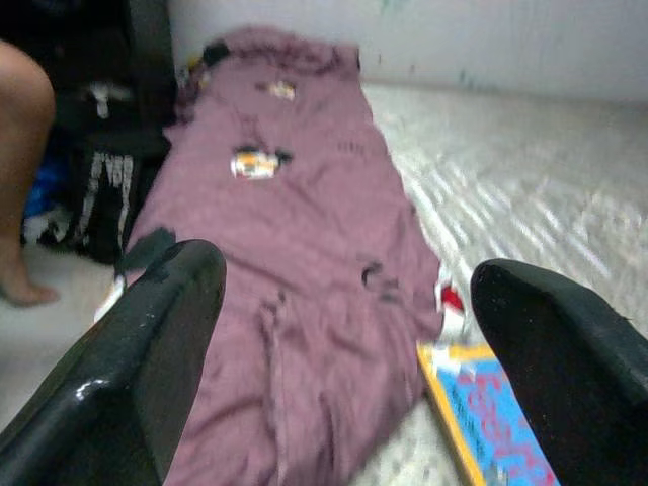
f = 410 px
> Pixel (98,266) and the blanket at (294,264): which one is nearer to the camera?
blanket at (294,264)
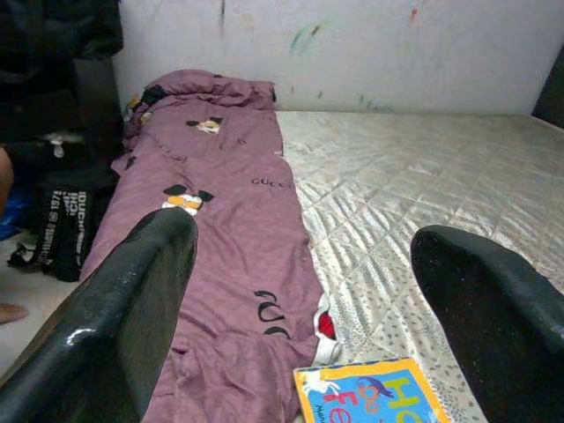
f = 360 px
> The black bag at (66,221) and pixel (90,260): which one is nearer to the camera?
pixel (90,260)
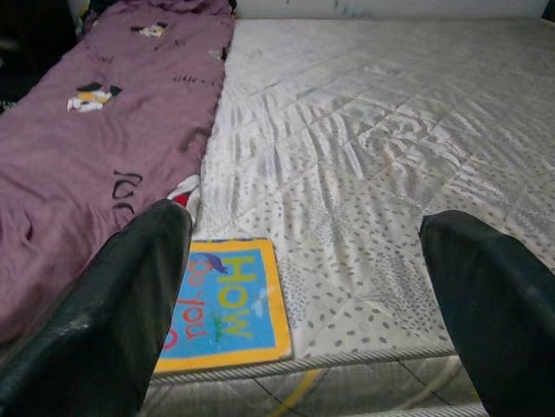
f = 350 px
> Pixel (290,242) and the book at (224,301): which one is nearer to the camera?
book at (224,301)
